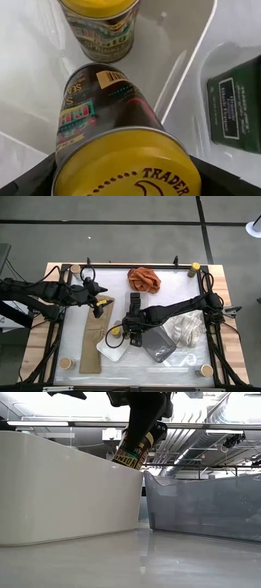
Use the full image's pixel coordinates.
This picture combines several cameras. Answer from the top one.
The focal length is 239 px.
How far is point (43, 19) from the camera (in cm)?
22.2
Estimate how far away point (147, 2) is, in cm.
21.2
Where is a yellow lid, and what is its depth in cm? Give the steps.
Location: (126, 188)
Endpoints: (54, 190), (199, 190)
Size in pixels = 199 - 54 = 145 px
True size ≈ 4.5 cm
Distance from the camera = focal length · true size / size in pixels = 239 · 4.5 / 145 = 7.4 cm
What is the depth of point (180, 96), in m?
0.216
